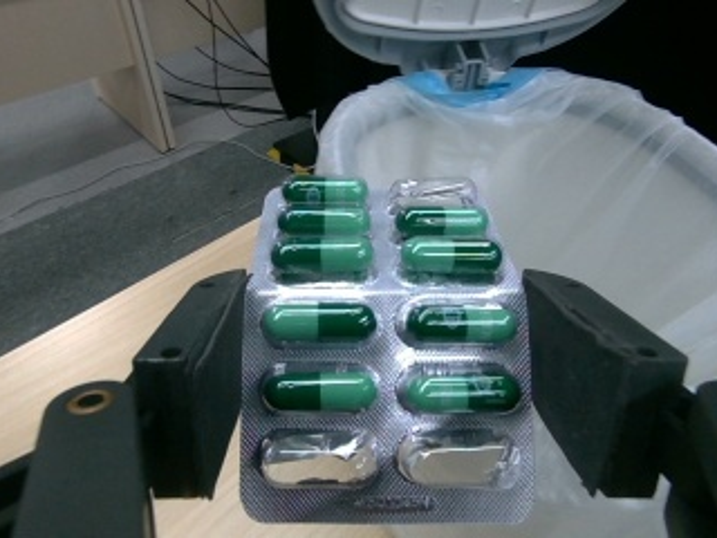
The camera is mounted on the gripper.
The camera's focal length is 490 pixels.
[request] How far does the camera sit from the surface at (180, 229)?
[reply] about 1476 mm
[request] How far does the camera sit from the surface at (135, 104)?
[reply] about 1687 mm
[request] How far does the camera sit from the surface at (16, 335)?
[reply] about 1178 mm
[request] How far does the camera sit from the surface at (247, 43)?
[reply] about 1970 mm
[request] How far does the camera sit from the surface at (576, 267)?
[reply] about 296 mm
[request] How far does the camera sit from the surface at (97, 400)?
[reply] about 67 mm
